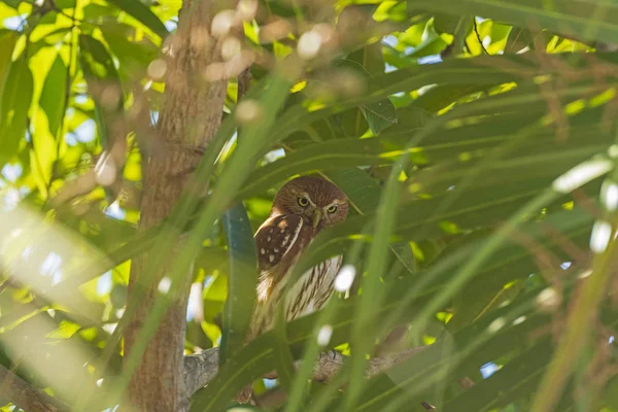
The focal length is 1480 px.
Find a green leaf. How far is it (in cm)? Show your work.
Location: (238, 280)
Edges: (234, 352), (242, 204)
Size in pixels = √((242 − 234)² + (352 − 204)²) = 148 px
Real size ≈ 8.7 cm
Depth = focal length × real size / size in pixels = 1480 × 8.7 / 148 = 87.0 cm
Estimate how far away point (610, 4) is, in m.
0.728
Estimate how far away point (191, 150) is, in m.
0.919
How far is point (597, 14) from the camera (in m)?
0.732
